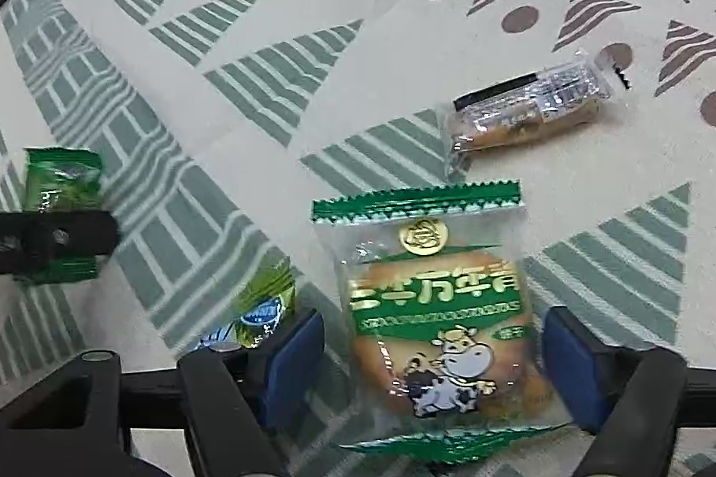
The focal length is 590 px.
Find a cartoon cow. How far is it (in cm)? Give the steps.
Position in the image: (465, 364)
Edge pixels: (403, 376), (489, 366)
Size in the image = sqrt((489 - 403)**2 + (376 - 366)**2) = 87 px
Real size ~ 1.9 cm
Distance from the camera = focal length * real size / size in the image = 590 * 1.9 / 87 = 12.9 cm
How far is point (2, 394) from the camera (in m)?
0.184
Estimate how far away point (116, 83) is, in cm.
28.6
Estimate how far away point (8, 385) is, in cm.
18.7
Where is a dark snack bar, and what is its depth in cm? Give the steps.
Position in the image: (531, 109)
Edge pixels: (447, 140), (619, 70)
Size in the image = sqrt((619 - 447)**2 + (140 - 70)**2) = 186 px
Real size ~ 6.4 cm
Distance from the camera = focal length * real size / size in the image = 590 * 6.4 / 186 = 20.3 cm
